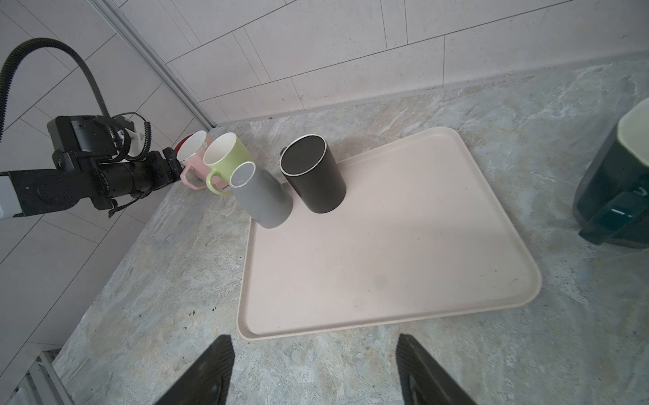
If a marble started at the light green mug located at (224, 165) and rolled straight toward the left edge of the photo, would it cross the photo's centre line?
no
If the light green mug located at (224, 165) gets towed away from the middle of the image, which side goes first, left or right?
left
